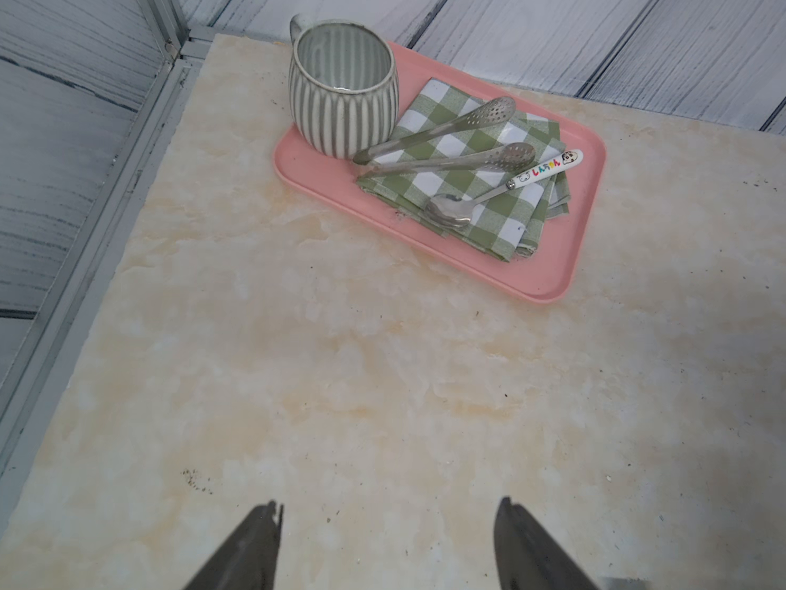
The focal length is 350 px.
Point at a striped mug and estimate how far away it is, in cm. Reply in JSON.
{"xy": [343, 76], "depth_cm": 35.1}
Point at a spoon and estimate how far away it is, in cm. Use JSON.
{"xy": [495, 111], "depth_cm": 36.4}
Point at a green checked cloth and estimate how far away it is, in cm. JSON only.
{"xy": [509, 219], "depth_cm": 33.3}
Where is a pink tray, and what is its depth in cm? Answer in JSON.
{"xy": [537, 279], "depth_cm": 33.0}
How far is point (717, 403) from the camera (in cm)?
30.5
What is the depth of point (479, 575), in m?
0.249
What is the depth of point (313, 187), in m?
0.349
